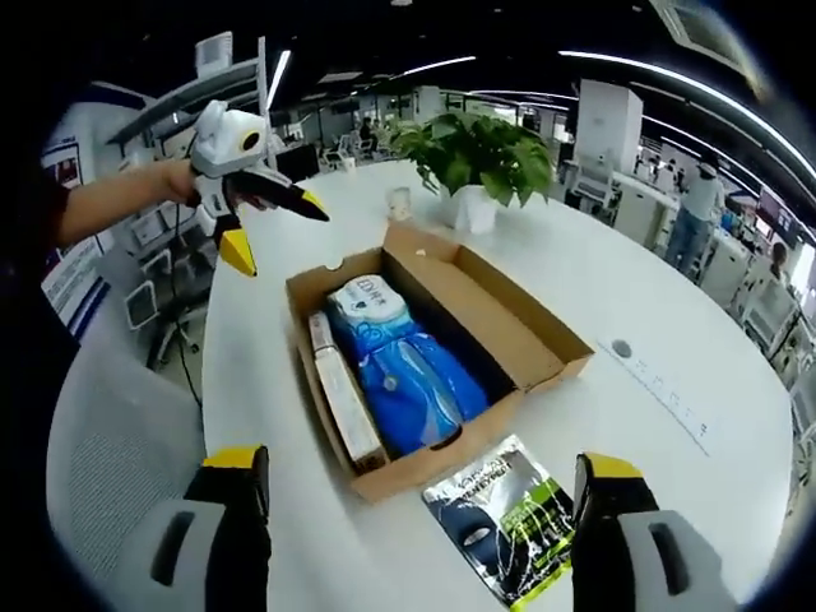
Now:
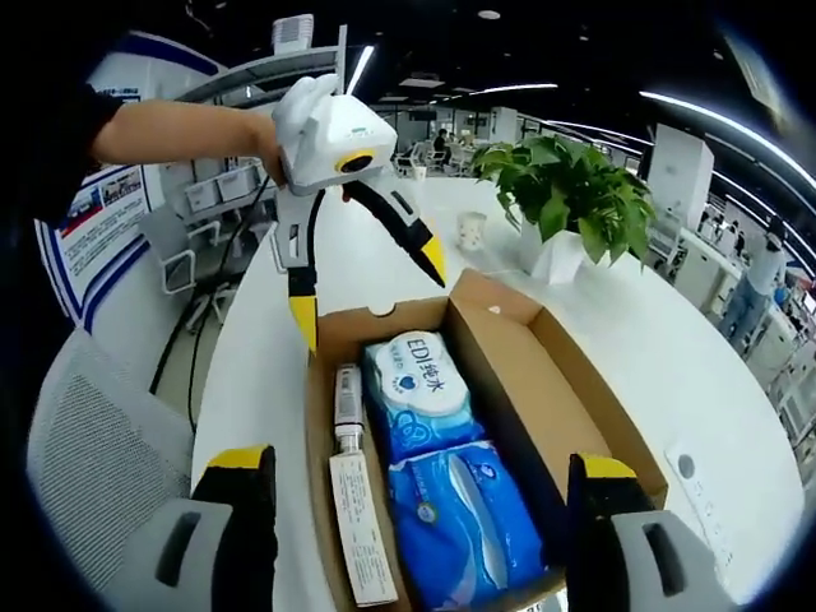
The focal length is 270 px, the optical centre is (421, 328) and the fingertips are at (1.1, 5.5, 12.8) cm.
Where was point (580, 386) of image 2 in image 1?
[506, 299]
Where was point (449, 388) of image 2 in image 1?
[391, 301]
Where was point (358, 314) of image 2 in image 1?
[317, 271]
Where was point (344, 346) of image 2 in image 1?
[311, 297]
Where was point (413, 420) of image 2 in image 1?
[369, 327]
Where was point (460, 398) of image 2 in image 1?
[401, 306]
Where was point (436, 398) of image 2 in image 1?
[383, 308]
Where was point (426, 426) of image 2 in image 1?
[379, 329]
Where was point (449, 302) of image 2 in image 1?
[382, 251]
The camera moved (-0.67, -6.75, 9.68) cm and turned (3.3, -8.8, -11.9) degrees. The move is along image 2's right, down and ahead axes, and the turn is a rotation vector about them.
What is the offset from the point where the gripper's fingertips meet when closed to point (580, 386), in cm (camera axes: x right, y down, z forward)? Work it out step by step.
Same point in image 1: (506, 299)
Lens distortion: too large to triangulate
Depth by eye ≈ 28.4 cm
Right of the camera ≈ 19.6 cm
Down from the camera ≈ 7.2 cm
From the fingertips = (right, down, depth) - fingertips = (19.6, 7.2, 28.4) - (1.1, 5.5, 12.8) = (18.5, 1.7, 15.6) cm
Is that point where the fingertips would close? no
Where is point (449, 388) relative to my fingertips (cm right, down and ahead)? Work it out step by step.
Same point in image 1: (391, 301)
Lens distortion: small
Corrected for the turn = (391, 301) rotated by (-3.3, 8.8, 11.9) degrees = (437, 315)
Disparity in y = 315 - 388 = -73 px
Pixels from centre = 315 - 328 = -13 px
Depth = (focal length × move down - pixels from centre × move ahead) / disparity = (270 × (-6.75) - (-13) × 9.68) / (-73) = (-1822.5 - (-125.84)) / (-73) = -1696.66 / (-73) = 23.2 cm
Right of the camera ≈ 2.5 cm
Down from the camera ≈ 5.3 cm
From the fingertips = (right, down, depth) - fingertips = (2.5, 5.3, 23.2) - (1.1, 5.5, 12.8) = (1.4, -0.2, 10.4) cm
Is that point where the fingertips would close? no
